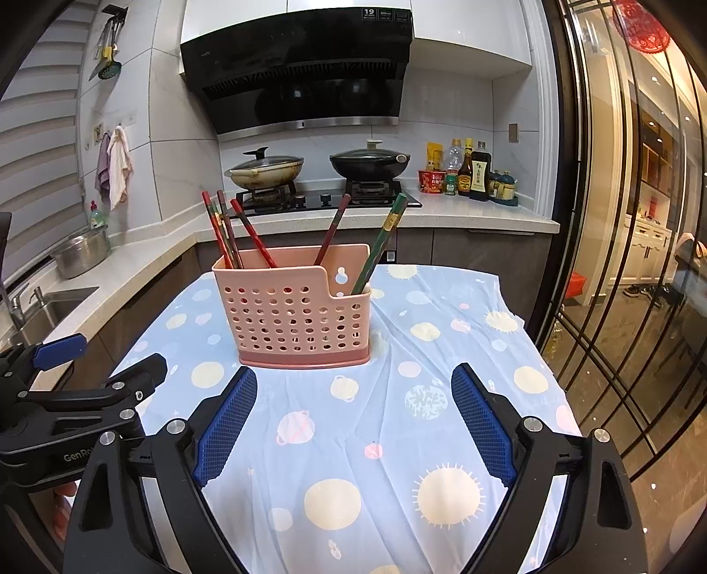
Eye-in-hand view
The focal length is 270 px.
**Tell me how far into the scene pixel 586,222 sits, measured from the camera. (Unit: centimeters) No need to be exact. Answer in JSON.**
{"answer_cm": 72}

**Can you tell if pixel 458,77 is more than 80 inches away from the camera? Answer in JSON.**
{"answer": false}

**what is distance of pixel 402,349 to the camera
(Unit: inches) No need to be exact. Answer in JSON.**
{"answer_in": 15}

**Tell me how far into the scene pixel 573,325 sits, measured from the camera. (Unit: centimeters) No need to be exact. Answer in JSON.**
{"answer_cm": 85}

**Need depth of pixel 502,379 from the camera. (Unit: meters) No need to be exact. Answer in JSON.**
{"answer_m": 0.32}

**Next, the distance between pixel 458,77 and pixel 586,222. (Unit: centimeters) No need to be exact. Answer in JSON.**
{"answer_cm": 96}

